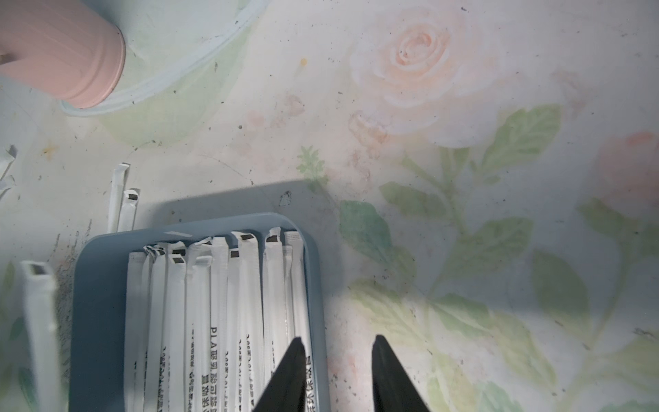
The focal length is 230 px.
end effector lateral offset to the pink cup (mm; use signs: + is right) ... -236
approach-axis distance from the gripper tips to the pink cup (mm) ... 175
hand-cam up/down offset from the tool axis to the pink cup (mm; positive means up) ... 117
